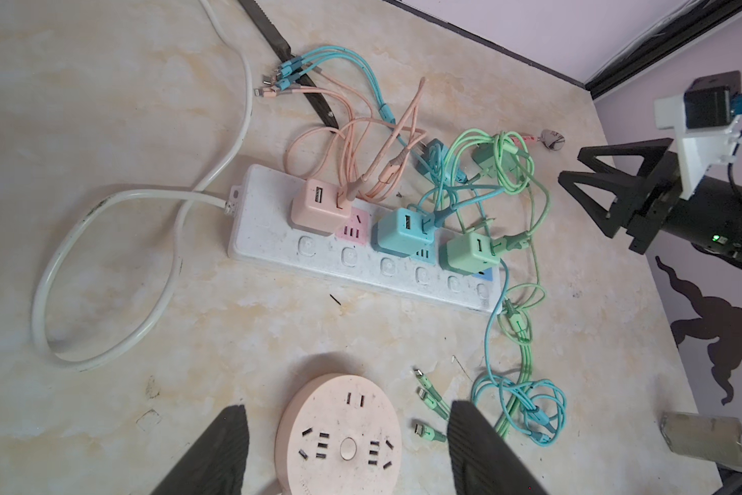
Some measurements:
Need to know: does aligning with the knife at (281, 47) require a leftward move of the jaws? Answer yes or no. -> Yes.
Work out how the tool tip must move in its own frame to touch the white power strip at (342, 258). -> 0.2 cm to the left, then 7.2 cm down, then 20.4 cm forward.
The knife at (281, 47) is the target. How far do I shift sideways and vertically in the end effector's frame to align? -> 7.0 cm to the left, then 8.7 cm up.
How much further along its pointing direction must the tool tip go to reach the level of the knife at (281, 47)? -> About 36.1 cm.
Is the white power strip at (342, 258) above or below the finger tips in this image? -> Above.
